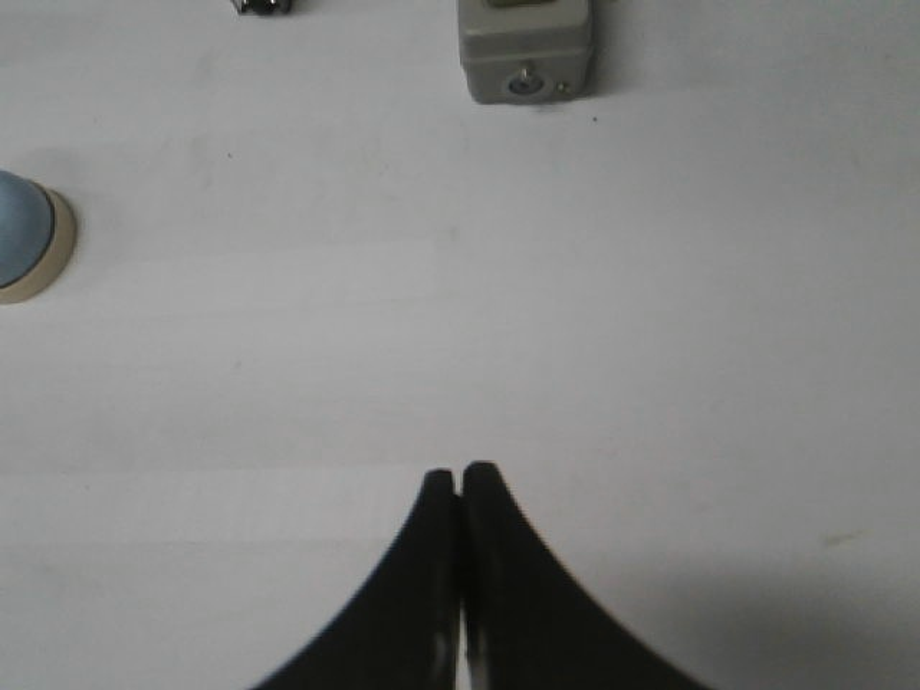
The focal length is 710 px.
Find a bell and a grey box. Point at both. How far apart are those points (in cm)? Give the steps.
Bell: at (29, 237), depth ~ 33.4 cm
Grey box: at (525, 49), depth ~ 31.8 cm
Gap across the image ~ 24.5 cm
Depth gap = 33.4 - 31.8 = 1.6 cm
Distance = sqrt(gap across the image**2 + depth gap**2) = sqrt(24.5**2 + 1.6**2) = 24.6 cm
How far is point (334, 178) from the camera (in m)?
0.35
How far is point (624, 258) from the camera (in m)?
0.33
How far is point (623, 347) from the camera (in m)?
0.31
